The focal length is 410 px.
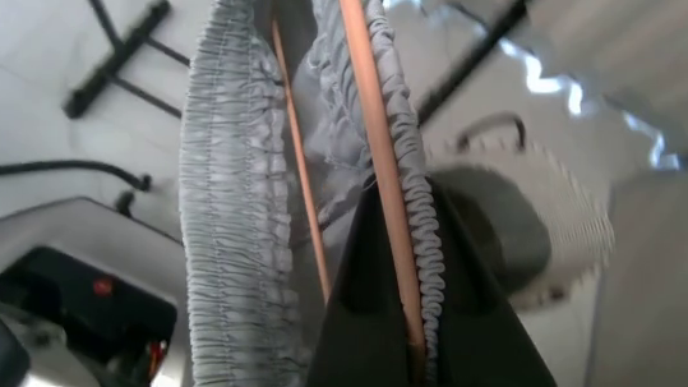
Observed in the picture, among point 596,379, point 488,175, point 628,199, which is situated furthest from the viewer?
point 628,199

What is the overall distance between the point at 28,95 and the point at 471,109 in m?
1.245

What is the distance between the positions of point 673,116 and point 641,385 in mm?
969

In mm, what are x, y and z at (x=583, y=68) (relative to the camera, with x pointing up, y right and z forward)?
(439, 842, 1396)

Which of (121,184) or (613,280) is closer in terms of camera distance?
(121,184)

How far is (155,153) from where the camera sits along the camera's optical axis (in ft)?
3.524

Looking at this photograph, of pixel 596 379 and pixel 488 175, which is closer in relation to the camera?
pixel 488 175

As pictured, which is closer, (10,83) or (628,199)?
(10,83)

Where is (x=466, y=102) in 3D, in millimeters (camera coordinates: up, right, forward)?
(303, 412, 1363)

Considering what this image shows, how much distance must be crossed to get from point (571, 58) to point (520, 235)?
0.764 m

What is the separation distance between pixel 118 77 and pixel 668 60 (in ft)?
5.265

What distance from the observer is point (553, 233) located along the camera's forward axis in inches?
36.27

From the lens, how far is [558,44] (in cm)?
136.3

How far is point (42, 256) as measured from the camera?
2.411 ft

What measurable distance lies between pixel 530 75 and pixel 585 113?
25.5cm

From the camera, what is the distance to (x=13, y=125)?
1019 millimetres

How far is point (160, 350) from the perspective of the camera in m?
0.824

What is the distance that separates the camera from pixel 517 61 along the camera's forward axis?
1.452 metres

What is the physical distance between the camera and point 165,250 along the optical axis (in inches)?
30.96

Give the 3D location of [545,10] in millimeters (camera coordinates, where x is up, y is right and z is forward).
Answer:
(581, 642, 1274)

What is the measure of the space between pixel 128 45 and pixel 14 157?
385 millimetres

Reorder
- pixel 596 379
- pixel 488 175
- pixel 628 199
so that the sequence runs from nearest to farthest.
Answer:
pixel 488 175 < pixel 596 379 < pixel 628 199

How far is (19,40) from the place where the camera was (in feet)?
3.538
